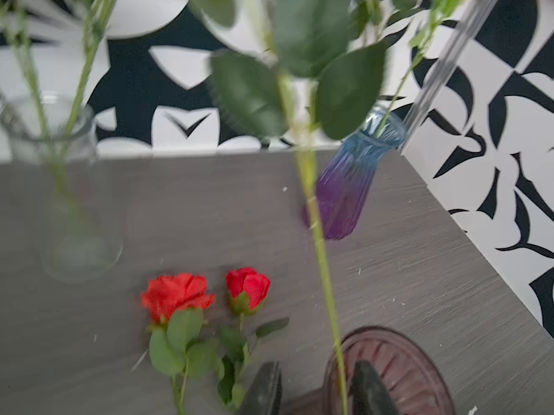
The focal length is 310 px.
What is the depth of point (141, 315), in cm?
39.1
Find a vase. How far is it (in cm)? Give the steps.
Location: (65, 241)
Endpoints: (41, 99), (86, 279)
Span in the image = √((86 - 41)² + (279 - 99)²) = 186 px
Physical span ≈ 21.1 cm
Depth = focal length · physical span / span in the image = 310 · 21.1 / 186 = 35.2 cm
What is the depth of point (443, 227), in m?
0.715
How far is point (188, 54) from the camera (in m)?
0.515
